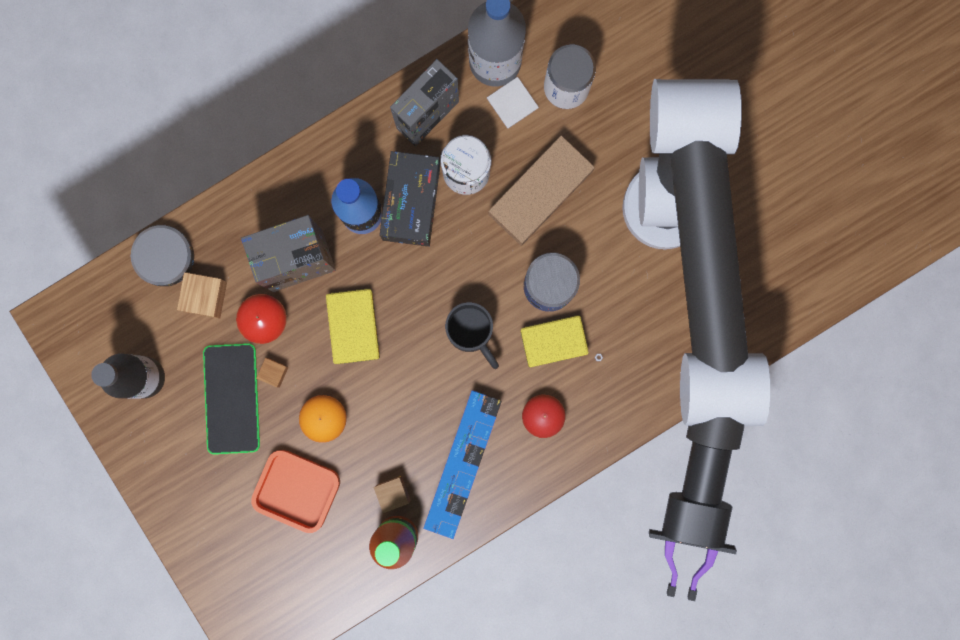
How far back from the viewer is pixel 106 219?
2.754m

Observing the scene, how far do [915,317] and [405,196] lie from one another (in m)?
1.165

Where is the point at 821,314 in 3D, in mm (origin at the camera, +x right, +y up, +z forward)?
(489, 8, 2108)

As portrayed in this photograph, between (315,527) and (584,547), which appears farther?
(584,547)

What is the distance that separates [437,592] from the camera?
2717 mm

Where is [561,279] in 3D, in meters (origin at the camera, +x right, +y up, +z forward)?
(0.111, 0.055, 2.000)

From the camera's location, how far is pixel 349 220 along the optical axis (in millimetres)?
1971

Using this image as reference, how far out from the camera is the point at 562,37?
2.129m

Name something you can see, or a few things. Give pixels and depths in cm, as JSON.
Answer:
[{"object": "tile", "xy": [512, 102], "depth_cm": 211.9}, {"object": "bottle", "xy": [129, 376], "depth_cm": 193.4}]

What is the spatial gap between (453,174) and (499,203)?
0.102 meters

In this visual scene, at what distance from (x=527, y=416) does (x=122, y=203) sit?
107.6cm

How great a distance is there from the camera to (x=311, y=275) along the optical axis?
6.777ft

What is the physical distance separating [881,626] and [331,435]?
122.6 cm

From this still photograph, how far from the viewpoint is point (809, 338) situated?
6.911 feet

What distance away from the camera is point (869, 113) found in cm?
212.4

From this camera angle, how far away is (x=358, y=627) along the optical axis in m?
2.714

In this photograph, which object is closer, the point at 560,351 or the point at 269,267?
the point at 269,267

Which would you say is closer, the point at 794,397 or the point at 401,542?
the point at 401,542
